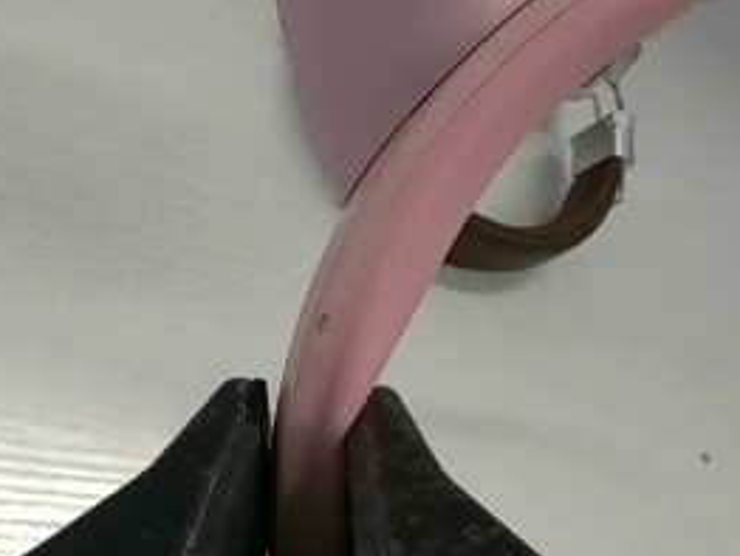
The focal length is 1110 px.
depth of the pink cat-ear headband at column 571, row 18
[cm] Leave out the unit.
12.8
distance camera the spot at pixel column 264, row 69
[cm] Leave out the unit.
45.6
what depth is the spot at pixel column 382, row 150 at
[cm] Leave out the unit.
13.3
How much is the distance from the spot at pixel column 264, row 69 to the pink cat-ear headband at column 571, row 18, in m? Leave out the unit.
0.340
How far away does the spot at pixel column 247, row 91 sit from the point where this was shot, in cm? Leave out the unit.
44.4
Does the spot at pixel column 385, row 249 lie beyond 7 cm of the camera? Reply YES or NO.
YES
